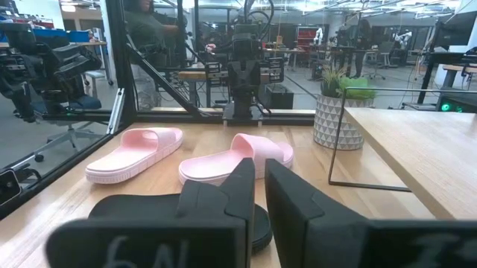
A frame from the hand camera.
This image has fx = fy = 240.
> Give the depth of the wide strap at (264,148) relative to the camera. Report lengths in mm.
around 455 mm
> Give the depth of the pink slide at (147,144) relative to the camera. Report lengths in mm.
around 523 mm
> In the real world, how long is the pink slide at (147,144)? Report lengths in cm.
around 19.8 cm
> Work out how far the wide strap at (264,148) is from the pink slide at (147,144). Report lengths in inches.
around 10.0 in
